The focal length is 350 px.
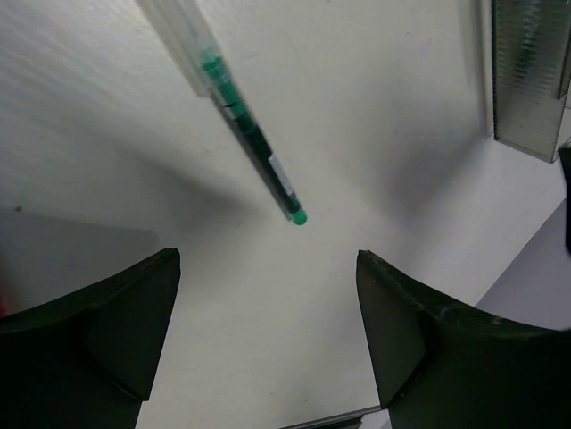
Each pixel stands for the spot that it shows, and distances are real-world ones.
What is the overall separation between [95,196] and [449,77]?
8.97 inches

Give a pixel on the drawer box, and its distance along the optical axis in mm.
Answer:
(528,80), 235 mm

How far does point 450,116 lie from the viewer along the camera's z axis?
260 mm

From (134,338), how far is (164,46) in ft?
0.327

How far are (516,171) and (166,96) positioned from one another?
0.424m

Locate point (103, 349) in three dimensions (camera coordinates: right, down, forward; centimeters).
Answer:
(-4.3, 3.2, 8.6)

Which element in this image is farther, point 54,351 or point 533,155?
point 533,155

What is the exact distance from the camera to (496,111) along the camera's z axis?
0.285m

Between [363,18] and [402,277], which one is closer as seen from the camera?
[402,277]

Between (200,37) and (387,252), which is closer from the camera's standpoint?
(200,37)

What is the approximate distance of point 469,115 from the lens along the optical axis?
0.908ft

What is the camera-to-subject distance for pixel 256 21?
0.140m

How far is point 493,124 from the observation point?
11.87 inches

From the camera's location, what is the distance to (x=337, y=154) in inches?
8.25

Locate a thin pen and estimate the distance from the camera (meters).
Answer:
(250, 134), 0.158 meters

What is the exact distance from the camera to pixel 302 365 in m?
0.343

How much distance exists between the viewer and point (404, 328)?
0.090 m

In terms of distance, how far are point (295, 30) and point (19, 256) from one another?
0.146 meters

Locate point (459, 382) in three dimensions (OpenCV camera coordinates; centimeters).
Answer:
(3.3, 3.0, 6.4)
